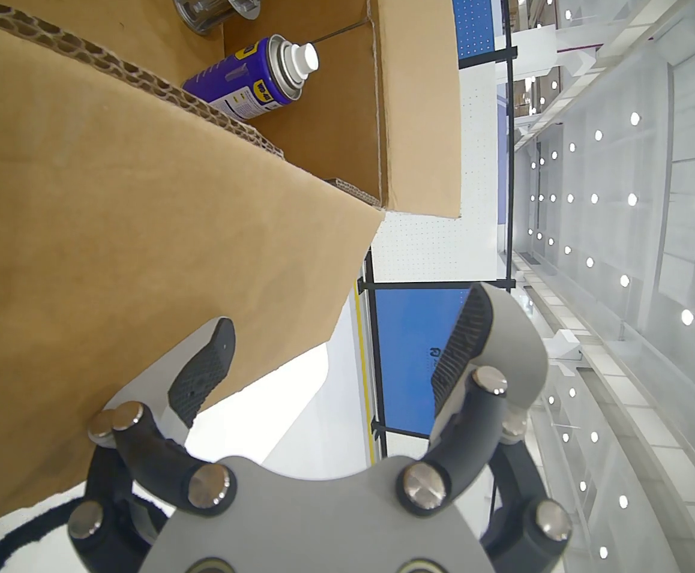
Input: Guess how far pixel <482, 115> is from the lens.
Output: About 197.5 cm
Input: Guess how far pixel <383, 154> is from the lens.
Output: About 23.2 cm
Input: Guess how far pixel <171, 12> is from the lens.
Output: About 21.1 cm
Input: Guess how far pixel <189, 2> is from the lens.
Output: About 20.8 cm
